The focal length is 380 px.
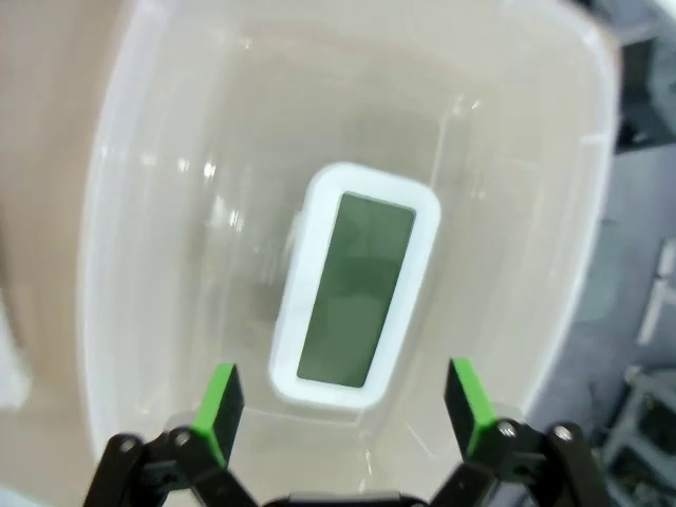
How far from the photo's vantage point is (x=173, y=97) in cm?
20.9

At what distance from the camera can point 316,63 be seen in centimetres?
21.5

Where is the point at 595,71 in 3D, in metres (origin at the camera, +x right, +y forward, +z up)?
(0.116, 0.131, 0.087)

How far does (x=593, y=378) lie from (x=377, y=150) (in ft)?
5.728

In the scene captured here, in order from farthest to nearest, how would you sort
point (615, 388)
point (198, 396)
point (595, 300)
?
point (615, 388)
point (595, 300)
point (198, 396)

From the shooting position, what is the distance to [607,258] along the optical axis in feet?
2.720

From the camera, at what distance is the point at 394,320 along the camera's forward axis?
207mm

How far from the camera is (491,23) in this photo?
0.140m

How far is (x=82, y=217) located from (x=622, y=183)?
5.473ft

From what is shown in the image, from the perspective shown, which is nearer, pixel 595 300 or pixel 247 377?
pixel 247 377

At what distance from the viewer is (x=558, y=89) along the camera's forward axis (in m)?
0.149

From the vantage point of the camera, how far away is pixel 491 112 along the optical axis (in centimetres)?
22.3

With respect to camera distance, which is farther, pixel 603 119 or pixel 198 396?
pixel 198 396

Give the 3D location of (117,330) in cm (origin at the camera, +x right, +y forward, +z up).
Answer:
(-15.8, 24.1, -4.8)

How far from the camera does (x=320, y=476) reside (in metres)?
0.291

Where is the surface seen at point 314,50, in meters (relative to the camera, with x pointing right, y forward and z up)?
(-0.015, 0.213, 0.131)

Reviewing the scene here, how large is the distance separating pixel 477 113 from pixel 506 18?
0.101 meters

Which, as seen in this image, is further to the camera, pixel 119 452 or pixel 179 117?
pixel 179 117

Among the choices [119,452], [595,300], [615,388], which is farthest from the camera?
[615,388]

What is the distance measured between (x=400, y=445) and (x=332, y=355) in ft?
0.329

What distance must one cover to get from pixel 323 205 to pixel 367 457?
0.700ft

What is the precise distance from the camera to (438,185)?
24.3 cm

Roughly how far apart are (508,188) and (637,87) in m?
0.934
